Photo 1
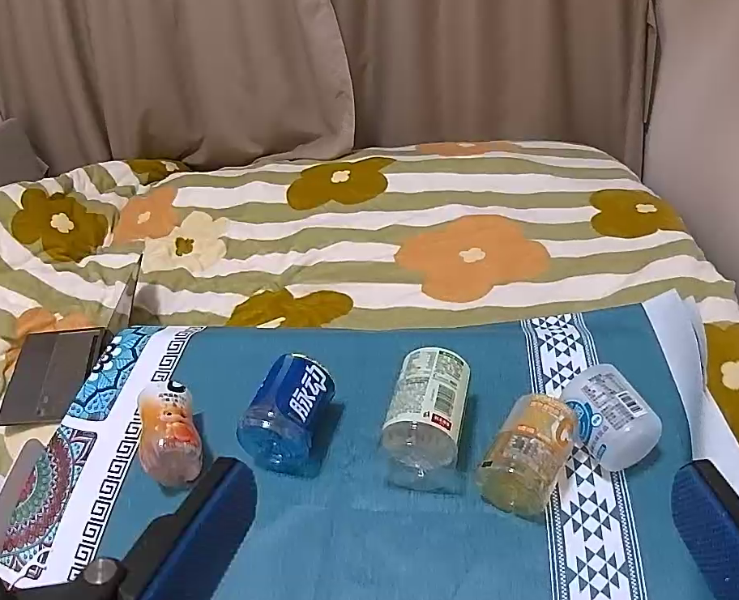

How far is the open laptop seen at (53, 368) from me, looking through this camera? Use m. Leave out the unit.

0.866

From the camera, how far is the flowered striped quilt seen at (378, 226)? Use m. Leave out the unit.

1.078

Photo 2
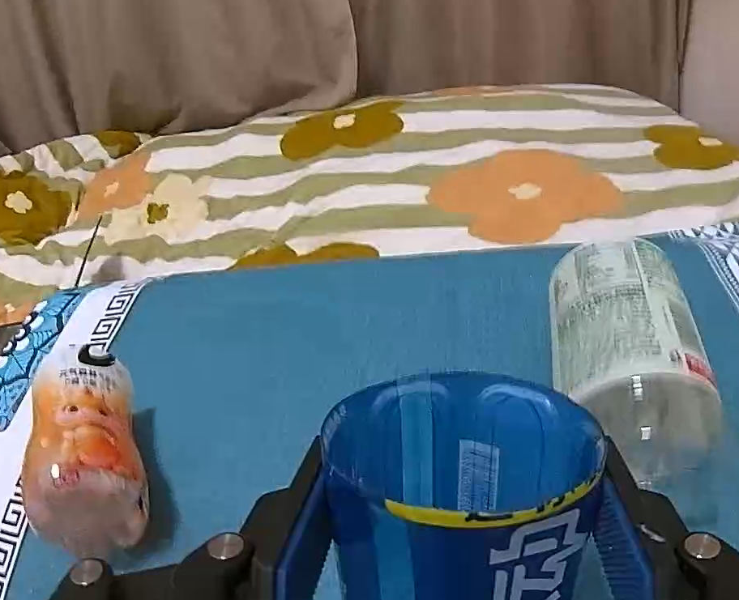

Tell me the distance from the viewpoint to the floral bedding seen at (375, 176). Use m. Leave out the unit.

0.831

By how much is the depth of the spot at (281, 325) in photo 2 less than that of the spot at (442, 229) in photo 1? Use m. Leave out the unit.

0.749

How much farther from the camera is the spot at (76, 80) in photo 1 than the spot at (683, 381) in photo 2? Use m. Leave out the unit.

1.224

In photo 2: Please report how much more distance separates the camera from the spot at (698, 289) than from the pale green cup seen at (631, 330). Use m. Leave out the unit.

0.093

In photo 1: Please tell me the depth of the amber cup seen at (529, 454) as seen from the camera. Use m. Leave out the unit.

0.325

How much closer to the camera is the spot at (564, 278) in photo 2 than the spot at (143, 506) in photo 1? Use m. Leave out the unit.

0.203

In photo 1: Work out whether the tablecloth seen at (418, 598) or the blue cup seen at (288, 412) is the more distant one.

blue cup

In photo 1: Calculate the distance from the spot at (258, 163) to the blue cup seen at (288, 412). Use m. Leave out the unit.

1.236

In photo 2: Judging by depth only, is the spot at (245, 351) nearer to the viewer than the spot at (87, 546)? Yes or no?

No.

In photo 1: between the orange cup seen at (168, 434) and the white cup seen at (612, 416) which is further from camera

orange cup

